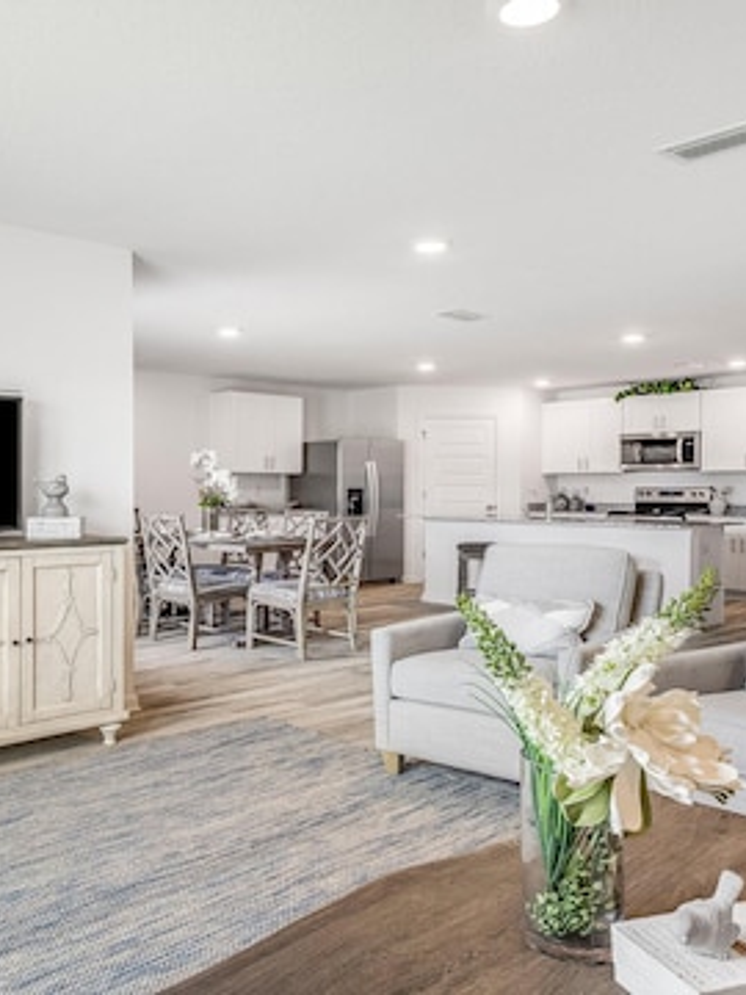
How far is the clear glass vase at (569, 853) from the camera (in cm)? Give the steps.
Edge pixels: (538, 763), (543, 954)
Physical size ≈ 27.4 cm
Apparent size = √((543 − 538)² + (954 − 763)²) = 191 px
Focal length ≈ 870 px
Depth = focal length × physical size / apparent size = 870 × 27.4 / 191 = 124.8 cm
